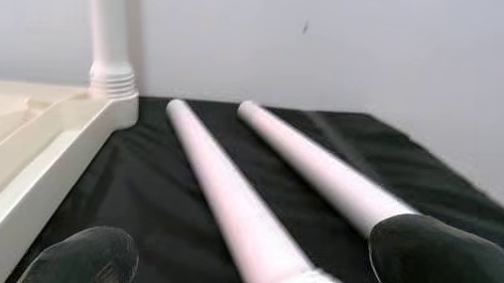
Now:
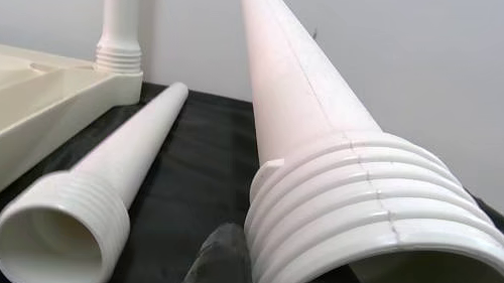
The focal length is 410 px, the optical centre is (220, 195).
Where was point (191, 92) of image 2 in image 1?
[190, 103]
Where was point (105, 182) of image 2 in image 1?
hidden
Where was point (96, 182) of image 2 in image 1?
hidden
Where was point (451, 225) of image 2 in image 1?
on the gripper
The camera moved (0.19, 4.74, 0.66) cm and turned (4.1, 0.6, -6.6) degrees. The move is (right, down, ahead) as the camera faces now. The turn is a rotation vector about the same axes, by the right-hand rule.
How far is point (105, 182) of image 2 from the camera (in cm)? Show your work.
Match in image 1: hidden, so can't triangulate
Estimated depth ≈ 18.3 cm
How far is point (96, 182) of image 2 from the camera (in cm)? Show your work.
Match in image 1: hidden, so can't triangulate
Estimated depth ≈ 17.8 cm
